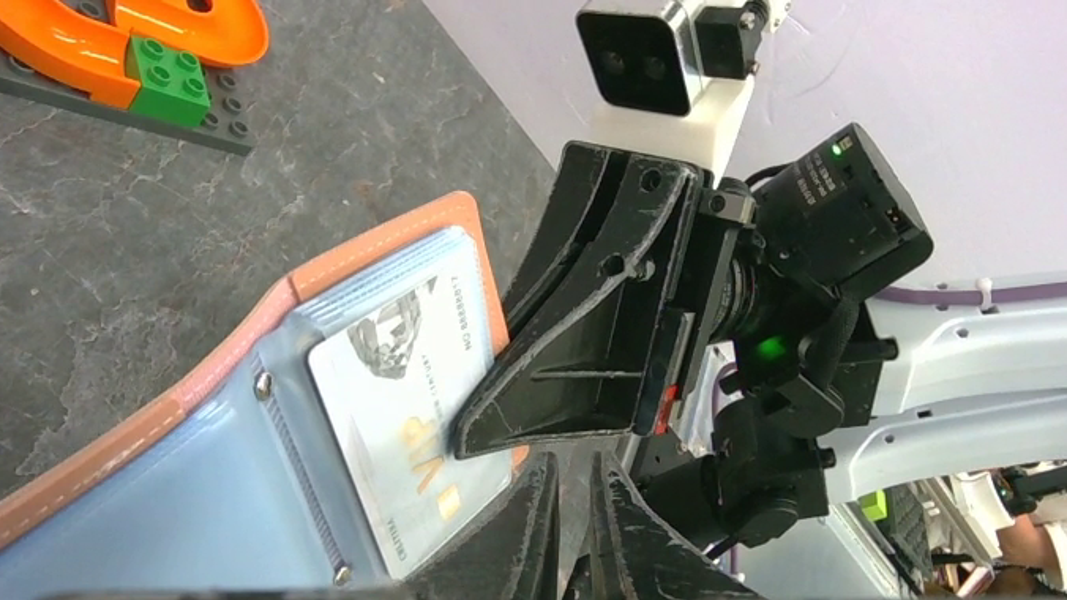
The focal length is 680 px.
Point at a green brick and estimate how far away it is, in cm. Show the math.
Pixel: (164, 70)
Edges: (157, 117), (175, 51)
Span in the image = √((175 − 157)² + (117 − 51)²) = 68 px
Physical span ≈ 3.5 cm
Distance from the camera = focal length × physical span ÷ span in the image = 680 × 3.5 ÷ 68 = 35.0 cm
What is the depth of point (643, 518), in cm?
10.2
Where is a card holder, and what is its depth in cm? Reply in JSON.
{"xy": [205, 501], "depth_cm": 14.0}
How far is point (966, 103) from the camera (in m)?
0.579
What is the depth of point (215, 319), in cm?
32.6
